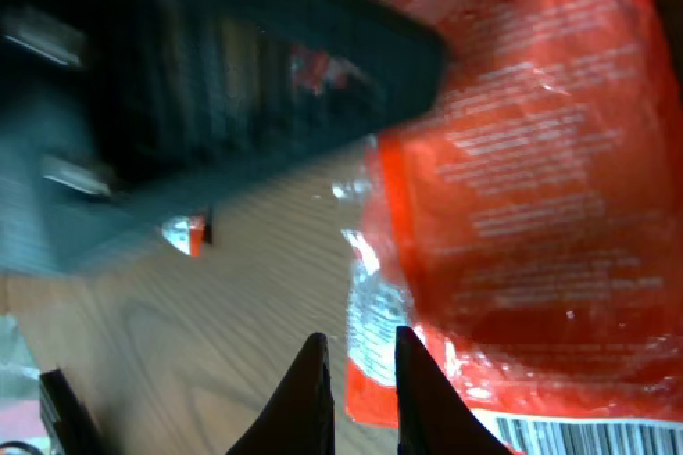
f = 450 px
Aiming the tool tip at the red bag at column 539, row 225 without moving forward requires 4.0 cm right and 2.7 cm up.
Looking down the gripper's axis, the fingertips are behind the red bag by 1.3 cm.
